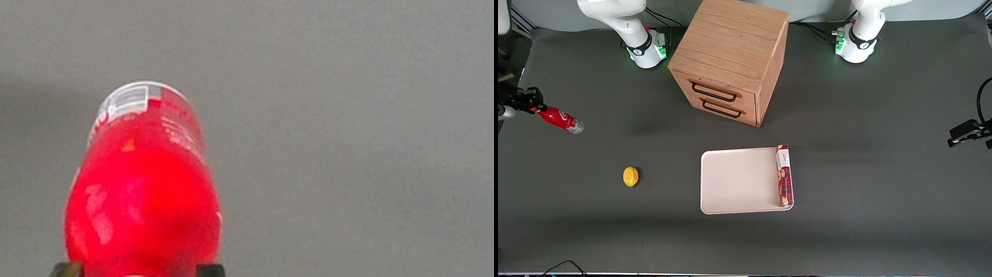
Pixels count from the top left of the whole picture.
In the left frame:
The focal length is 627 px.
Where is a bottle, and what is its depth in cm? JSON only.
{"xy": [140, 207], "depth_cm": 17.1}
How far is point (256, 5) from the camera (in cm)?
56.2
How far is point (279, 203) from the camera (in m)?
0.610
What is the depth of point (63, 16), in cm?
55.6
